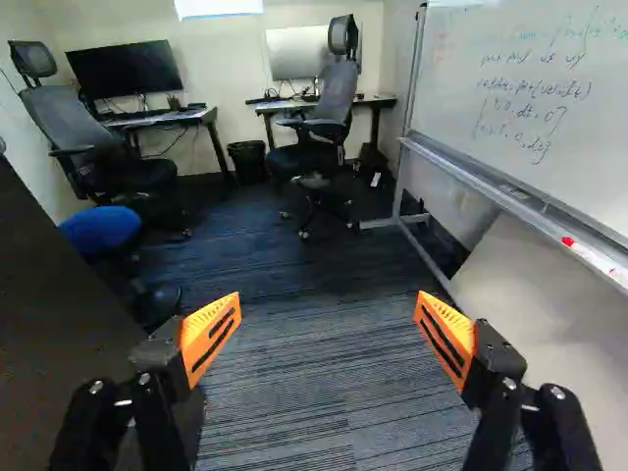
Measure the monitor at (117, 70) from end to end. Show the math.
Actual size ≈ 82.9 cm
Endpoints: (75, 76), (176, 64)
Size in pixels = √((176 − 75)² + (76 − 64)²) = 102 px
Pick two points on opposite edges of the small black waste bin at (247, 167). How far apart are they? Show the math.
Actual size ≈ 42.4 cm
Endpoints: (245, 141), (249, 183)
Size in pixels = √((249 − 245)² + (183 − 141)²) = 42 px
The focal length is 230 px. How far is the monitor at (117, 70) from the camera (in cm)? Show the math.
Distance = focal length × actual size ÷ size in pixels = 230 × 82.9 ÷ 102 = 186.9 cm
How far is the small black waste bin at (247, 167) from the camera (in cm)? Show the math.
Distance = focal length × actual size ÷ size in pixels = 230 × 42.4 ÷ 42 = 232.2 cm
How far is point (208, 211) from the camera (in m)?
2.140
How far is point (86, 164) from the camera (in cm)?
143.2
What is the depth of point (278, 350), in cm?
108.0
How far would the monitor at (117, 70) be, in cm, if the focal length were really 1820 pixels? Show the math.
Distance = focal length × actual size ÷ size in pixels = 1820 × 82.9 ÷ 102 = 1479.2 cm
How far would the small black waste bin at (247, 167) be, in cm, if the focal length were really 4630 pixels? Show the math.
Distance = focal length × actual size ÷ size in pixels = 4630 × 42.4 ÷ 42 = 4674.1 cm
